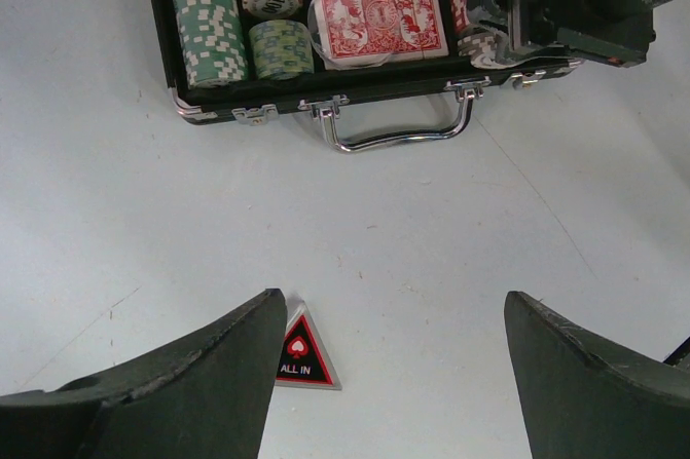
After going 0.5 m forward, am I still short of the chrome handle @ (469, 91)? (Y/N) N
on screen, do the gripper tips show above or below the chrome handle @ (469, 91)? In the image, the gripper tips are below the chrome handle @ (469, 91).
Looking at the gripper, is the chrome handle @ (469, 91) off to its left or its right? Hmm, right.
